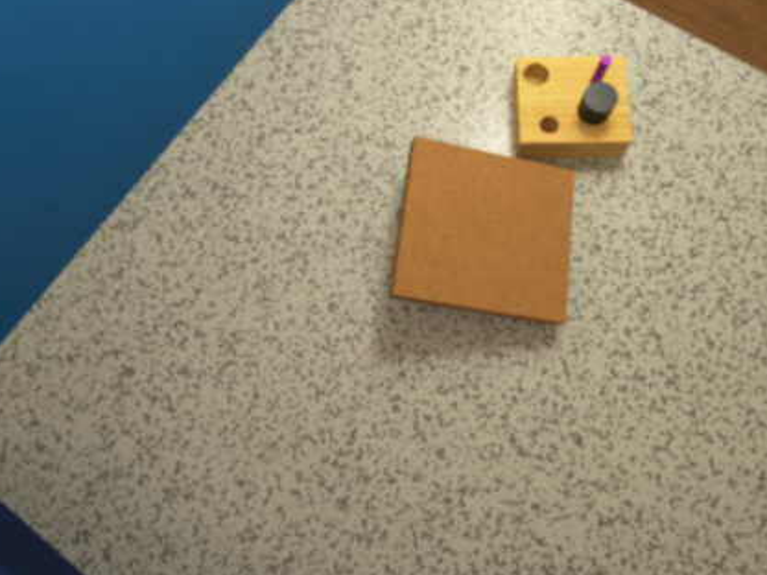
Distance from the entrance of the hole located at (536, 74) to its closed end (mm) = 18
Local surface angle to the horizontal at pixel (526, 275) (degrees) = 15
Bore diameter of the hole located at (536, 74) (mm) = 26
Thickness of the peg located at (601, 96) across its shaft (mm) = 31
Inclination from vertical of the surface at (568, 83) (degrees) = 90
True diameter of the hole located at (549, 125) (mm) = 19
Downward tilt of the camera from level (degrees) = 78
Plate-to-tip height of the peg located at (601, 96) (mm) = 26
